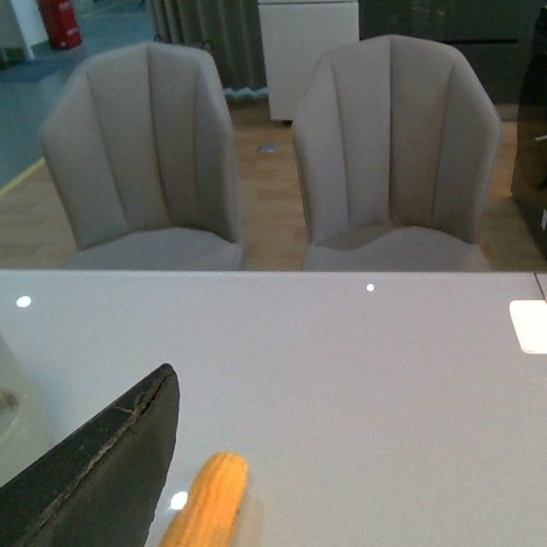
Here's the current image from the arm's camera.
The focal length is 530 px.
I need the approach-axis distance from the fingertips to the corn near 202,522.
17.0 centimeters.

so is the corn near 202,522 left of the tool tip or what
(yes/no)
Yes.

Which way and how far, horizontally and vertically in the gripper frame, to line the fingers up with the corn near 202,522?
12.1 centimeters left, 29.0 centimeters down.

